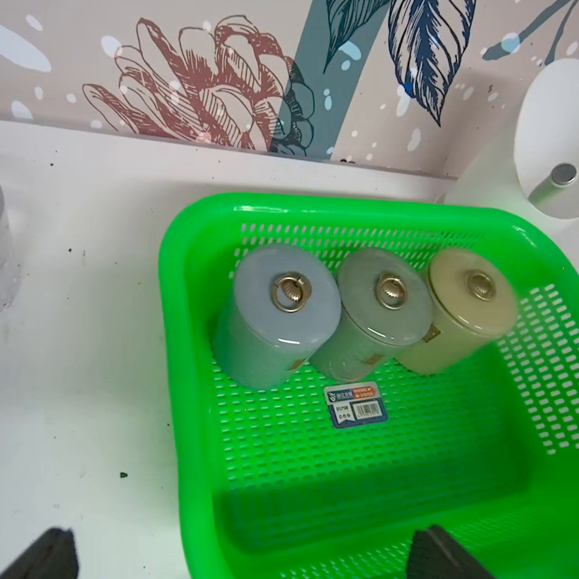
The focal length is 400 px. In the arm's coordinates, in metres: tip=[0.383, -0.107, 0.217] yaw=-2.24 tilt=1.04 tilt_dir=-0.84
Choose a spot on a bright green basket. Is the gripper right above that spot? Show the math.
Bright green basket: at (176, 338)
Where the gripper would land: (182, 557)
Error right in the picture ~ -0.012 m
Error up in the picture ~ 0.104 m
Picture right, in the arm's axes = (cos(yaw), sin(yaw)) = (cos(-2.24), sin(-2.24)) = (-0.620, -0.784)
Picture up, in the arm's axes = (-sin(yaw), cos(yaw)) = (0.784, -0.620)
Move = error right * picture right + error up * picture up = -0.012 * (-0.620, -0.784) + 0.104 * (0.784, -0.620) = (0.089, -0.055) m
New position = tip + move = (0.383, -0.107) + (0.089, -0.055) = (0.472, -0.162) m
Length of the move = sqrt(0.089**2 + (-0.055)**2) = 0.105 m
Lined up (within 0.02 m)? 0.105 >= 0.02, so no
